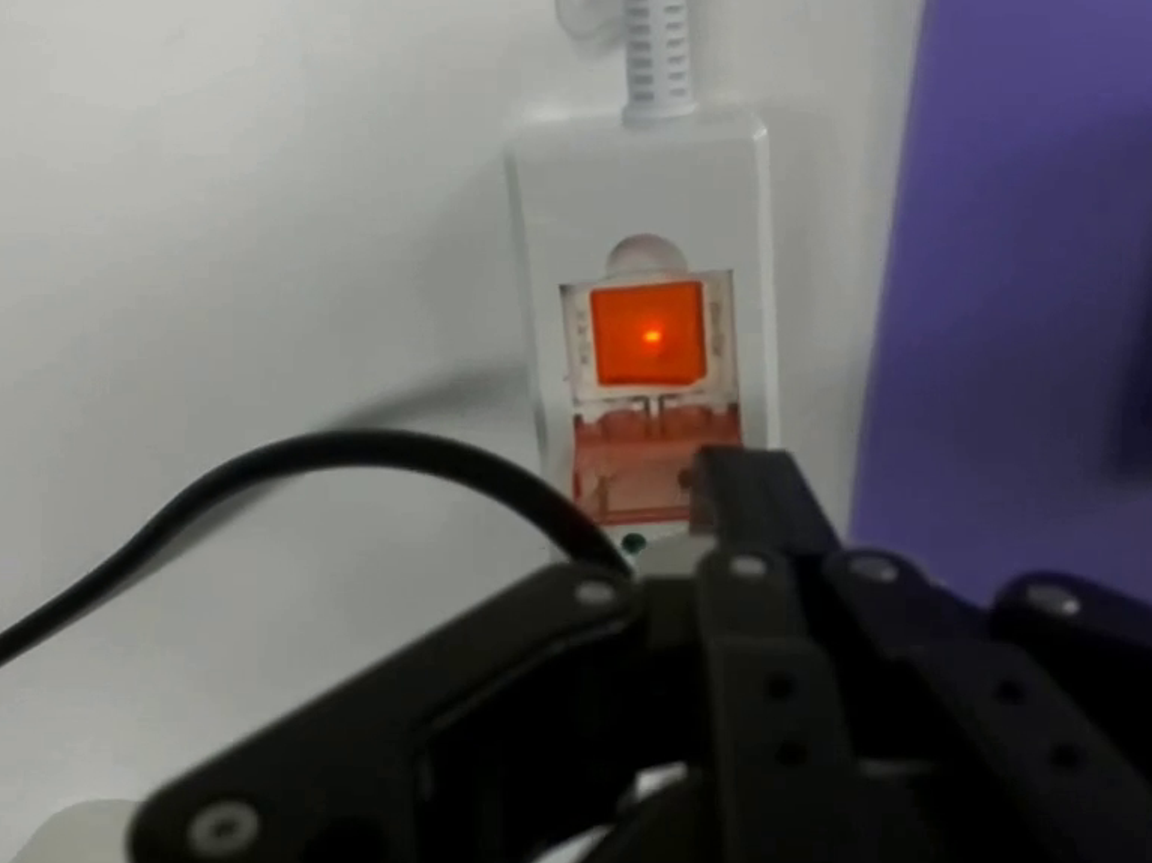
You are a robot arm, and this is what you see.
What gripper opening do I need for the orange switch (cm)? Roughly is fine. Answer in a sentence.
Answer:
I'd put it at 2 cm.
